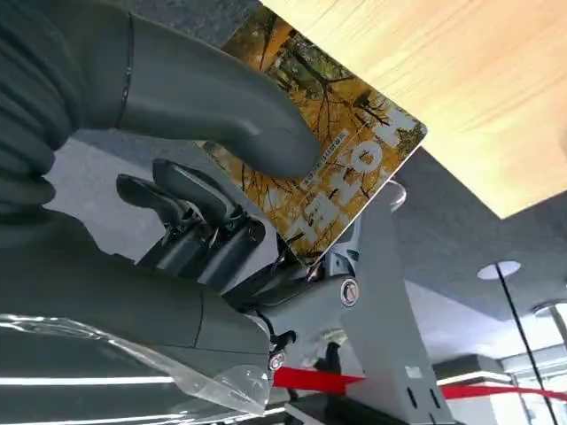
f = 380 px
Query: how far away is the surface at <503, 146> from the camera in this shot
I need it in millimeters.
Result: 408 mm
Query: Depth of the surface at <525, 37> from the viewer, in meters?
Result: 0.303 m
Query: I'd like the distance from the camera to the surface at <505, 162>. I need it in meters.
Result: 0.430 m
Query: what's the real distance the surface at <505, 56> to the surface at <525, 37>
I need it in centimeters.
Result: 2.0 cm
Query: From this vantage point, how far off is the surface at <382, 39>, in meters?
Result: 0.308 m
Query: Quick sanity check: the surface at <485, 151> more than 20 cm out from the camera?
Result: yes
